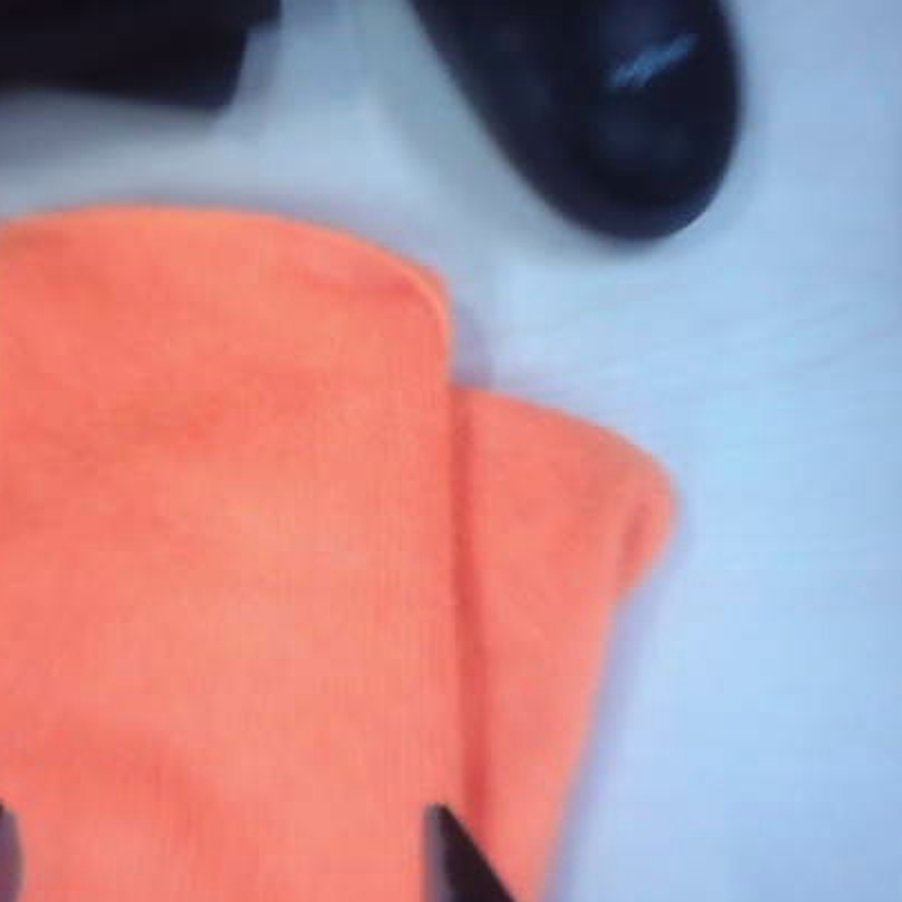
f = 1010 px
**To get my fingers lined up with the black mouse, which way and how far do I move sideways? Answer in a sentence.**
The side offset from the fingertips to the black mouse works out to 63 millimeters to the right.

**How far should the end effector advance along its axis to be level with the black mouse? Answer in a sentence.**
The axial distance from the jaws to the black mouse is 176 millimeters.

